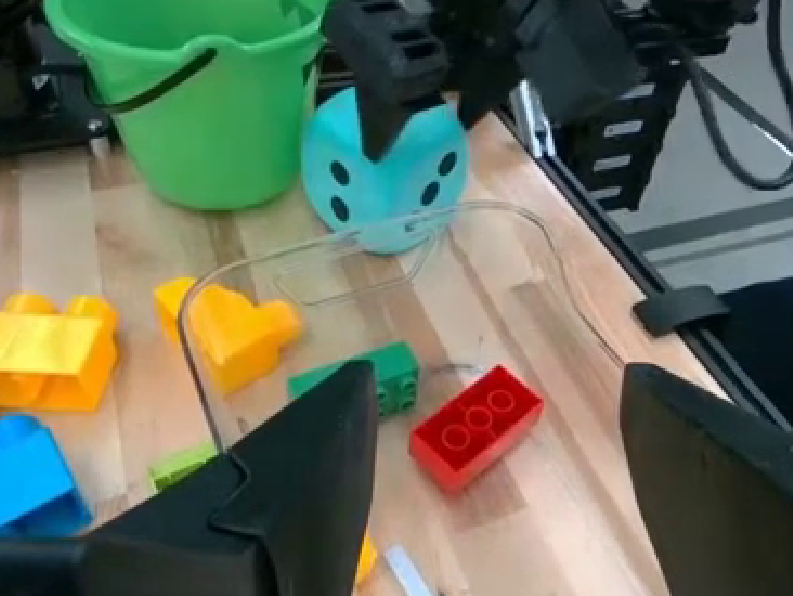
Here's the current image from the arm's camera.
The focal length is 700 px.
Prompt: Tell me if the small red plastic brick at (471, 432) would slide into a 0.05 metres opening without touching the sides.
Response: yes

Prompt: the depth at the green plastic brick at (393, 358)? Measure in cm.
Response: 35.4 centimetres

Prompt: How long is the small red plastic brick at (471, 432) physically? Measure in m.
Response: 0.065 metres

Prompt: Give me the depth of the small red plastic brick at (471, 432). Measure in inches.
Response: 13.3 inches

